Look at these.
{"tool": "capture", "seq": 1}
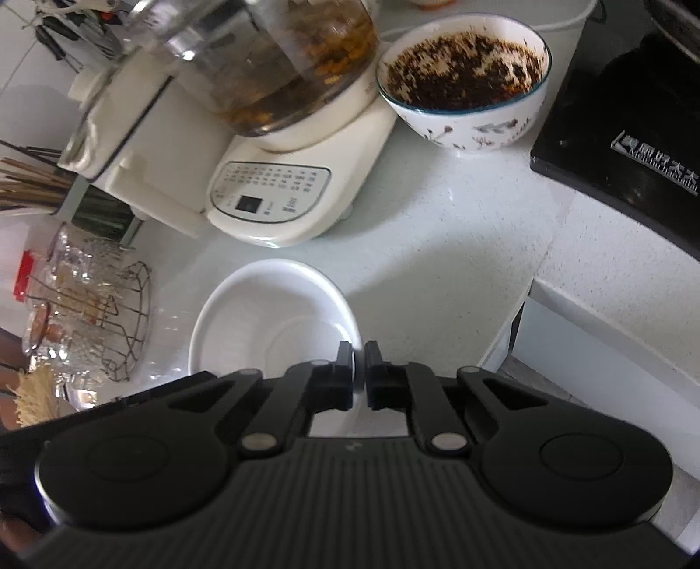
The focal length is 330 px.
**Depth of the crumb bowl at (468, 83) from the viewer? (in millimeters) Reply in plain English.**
Its depth is about 218 mm.

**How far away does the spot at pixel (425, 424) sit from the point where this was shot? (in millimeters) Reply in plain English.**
The camera is 63 mm from the spot at pixel (425, 424).

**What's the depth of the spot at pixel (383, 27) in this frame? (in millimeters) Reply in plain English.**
321 mm.

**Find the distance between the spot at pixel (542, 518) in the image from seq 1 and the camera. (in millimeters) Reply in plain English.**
That's 32 mm.

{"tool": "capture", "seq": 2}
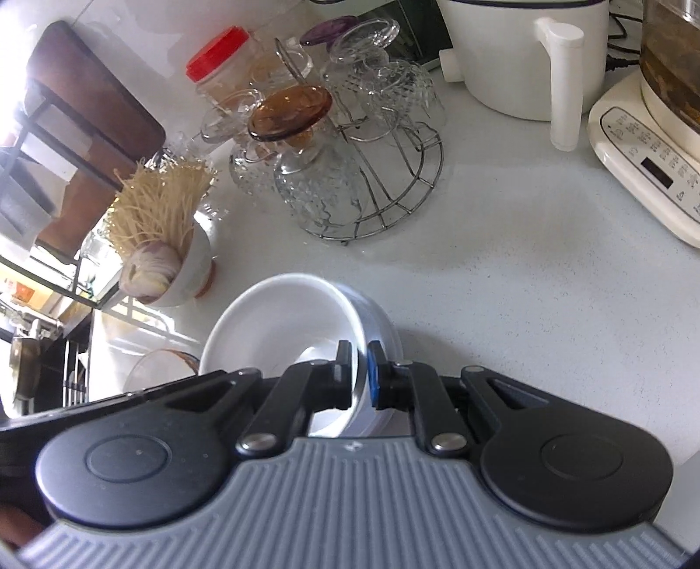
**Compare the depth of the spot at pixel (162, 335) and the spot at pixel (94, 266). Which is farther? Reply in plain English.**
My answer is the spot at pixel (94, 266).

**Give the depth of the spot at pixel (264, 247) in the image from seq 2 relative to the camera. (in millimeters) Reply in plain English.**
The camera is 342 mm from the spot at pixel (264, 247) in the image from seq 2.

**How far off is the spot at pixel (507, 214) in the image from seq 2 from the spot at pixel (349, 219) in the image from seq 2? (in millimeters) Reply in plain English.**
~140 mm

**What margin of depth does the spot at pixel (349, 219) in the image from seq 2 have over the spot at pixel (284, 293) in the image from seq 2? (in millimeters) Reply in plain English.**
Roughly 124 mm farther from the camera.

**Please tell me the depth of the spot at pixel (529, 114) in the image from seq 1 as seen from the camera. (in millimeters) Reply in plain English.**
Close to 155 mm.

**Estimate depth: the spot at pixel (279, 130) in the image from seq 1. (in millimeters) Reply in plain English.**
Around 224 mm.

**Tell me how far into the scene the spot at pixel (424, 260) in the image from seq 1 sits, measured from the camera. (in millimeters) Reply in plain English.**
About 206 mm from the camera.

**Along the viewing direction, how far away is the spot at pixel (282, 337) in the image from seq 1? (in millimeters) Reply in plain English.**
It's 182 mm away.

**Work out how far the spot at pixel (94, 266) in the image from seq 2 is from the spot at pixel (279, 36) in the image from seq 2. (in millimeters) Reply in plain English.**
I get 560 mm.

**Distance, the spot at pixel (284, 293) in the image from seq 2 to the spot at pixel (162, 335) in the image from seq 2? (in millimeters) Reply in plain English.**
About 297 mm.

